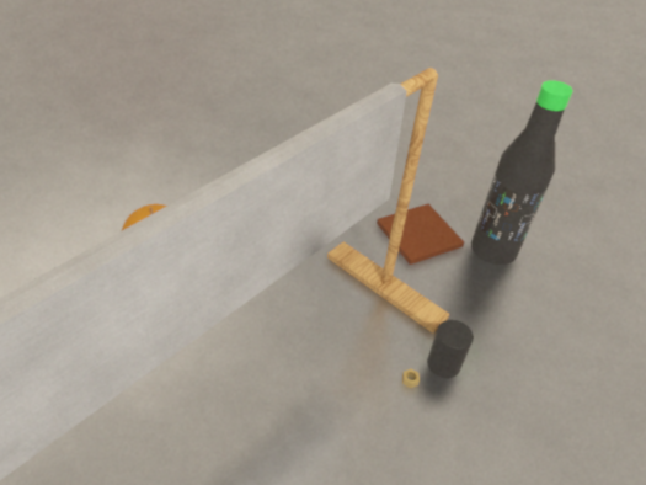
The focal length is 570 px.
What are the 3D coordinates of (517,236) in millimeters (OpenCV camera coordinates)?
(233, -7, 698)

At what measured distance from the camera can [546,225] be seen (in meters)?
0.79

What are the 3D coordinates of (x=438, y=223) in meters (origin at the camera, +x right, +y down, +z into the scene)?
(0.153, -0.025, 0.766)

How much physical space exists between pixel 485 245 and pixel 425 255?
7.5 cm

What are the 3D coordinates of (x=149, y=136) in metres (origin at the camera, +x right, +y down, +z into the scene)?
(-0.270, -0.165, 0.879)

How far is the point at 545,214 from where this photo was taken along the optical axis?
0.81m

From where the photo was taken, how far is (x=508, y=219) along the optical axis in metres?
0.68

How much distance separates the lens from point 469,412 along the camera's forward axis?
1.904ft

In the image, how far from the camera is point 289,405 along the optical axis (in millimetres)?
571

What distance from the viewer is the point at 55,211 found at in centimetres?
74.6

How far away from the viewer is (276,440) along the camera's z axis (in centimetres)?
54.4

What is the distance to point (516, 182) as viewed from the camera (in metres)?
0.64

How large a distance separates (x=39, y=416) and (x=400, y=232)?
39.7 centimetres

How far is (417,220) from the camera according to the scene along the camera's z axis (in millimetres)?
767

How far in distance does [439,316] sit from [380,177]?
8.59 inches

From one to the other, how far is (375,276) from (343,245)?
0.202 ft

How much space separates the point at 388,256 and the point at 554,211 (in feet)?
1.00
